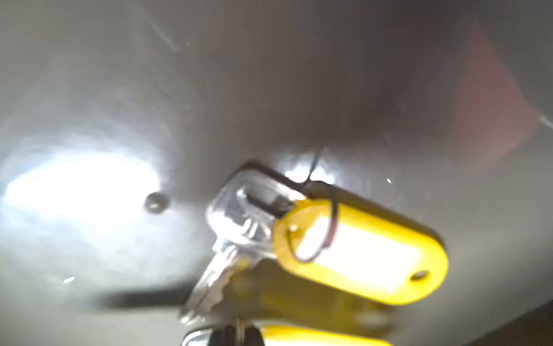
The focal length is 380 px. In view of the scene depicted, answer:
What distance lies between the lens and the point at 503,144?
9.6cm

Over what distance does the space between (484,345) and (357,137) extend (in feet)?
0.257

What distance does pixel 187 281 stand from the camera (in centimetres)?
11.0

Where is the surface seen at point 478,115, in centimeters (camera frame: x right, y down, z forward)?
(4.5, -1.3, 9.2)

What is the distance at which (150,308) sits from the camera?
0.114 metres

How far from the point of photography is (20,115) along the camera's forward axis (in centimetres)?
8.2

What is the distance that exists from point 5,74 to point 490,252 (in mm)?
128

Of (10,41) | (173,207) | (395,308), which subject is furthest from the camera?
(395,308)

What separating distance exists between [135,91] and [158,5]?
0.018 metres

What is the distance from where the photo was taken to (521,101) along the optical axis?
0.298 ft

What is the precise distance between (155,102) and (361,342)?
0.290 ft

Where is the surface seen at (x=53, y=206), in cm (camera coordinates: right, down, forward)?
(-5.8, 0.8, 9.5)

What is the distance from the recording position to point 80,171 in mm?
90

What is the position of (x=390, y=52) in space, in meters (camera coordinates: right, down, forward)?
(0.024, -0.024, 0.082)

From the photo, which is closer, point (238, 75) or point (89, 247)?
point (238, 75)

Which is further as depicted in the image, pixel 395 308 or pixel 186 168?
pixel 395 308

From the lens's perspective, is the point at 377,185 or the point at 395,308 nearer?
the point at 377,185

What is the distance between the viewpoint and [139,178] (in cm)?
9.3

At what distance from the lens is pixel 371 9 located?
0.078 m

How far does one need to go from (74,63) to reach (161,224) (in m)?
0.043

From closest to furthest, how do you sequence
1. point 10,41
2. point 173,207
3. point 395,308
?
point 10,41
point 173,207
point 395,308

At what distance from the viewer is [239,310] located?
0.382 ft
